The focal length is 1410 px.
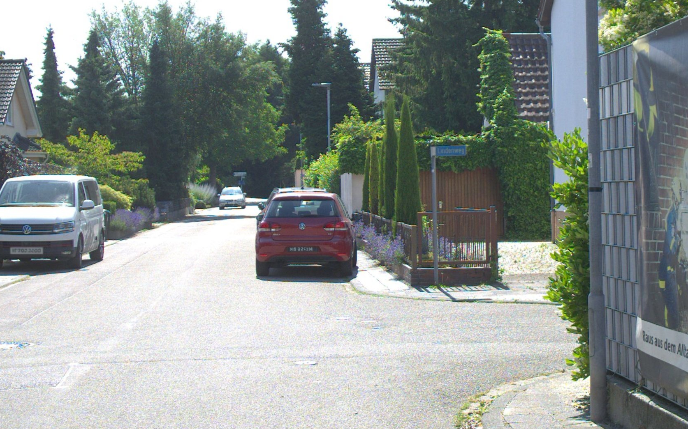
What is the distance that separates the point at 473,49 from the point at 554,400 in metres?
52.7

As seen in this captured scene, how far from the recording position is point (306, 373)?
11686 mm

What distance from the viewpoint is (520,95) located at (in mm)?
36771

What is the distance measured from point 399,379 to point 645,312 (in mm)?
3371

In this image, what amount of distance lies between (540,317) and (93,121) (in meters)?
50.9

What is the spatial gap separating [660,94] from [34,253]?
21773 millimetres

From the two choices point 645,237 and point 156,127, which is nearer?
point 645,237

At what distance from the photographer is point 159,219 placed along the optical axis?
5410 centimetres

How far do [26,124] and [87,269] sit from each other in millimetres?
29073

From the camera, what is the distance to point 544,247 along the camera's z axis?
1181 inches

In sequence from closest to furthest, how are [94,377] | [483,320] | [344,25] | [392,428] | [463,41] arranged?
1. [392,428]
2. [94,377]
3. [483,320]
4. [463,41]
5. [344,25]

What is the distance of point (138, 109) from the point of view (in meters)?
68.8

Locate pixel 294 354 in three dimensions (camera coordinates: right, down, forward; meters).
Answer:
(-0.46, 1.30, 13.12)

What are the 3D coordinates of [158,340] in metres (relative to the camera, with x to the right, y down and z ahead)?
(-1.94, 1.31, 14.68)

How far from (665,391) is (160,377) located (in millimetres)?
4874

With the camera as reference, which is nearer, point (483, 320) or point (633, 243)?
point (633, 243)

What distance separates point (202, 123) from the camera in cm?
7421

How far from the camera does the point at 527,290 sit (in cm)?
2061

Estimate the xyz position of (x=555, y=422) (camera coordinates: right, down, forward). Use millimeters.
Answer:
(1363, 1333, 9079)

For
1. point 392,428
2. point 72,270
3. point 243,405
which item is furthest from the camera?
point 72,270

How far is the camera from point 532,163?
3586 centimetres

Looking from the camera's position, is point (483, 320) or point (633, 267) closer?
point (633, 267)

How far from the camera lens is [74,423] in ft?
30.4
